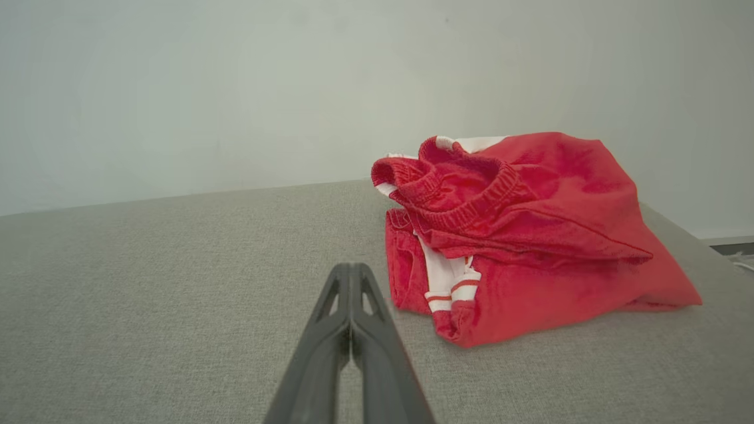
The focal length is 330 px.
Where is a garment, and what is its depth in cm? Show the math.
Location: (521, 233)
Endpoints: (386, 254), (639, 207)
Apparent size = sqrt((639 - 386)^2 + (254 - 207)^2) = 257 px
Real size: about 18.5 cm
Depth = focal length * real size / apparent size = 330 * 18.5 / 257 = 23.8 cm
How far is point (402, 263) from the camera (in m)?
0.261
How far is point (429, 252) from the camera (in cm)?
25.9
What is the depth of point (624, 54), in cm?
52.4
